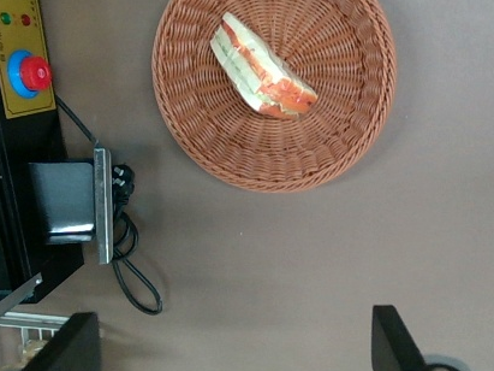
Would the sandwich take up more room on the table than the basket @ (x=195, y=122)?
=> no
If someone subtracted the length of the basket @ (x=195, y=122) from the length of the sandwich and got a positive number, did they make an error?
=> yes
